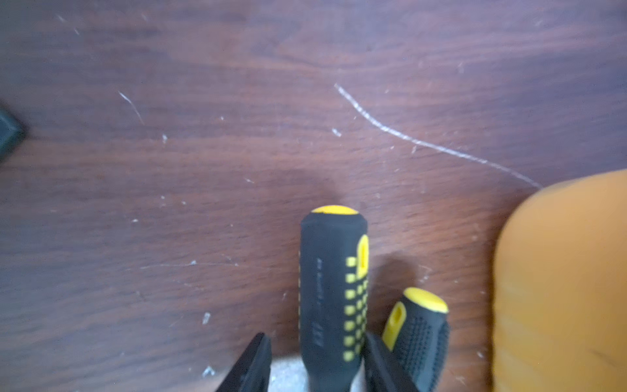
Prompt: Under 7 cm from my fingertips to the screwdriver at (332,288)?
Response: Yes

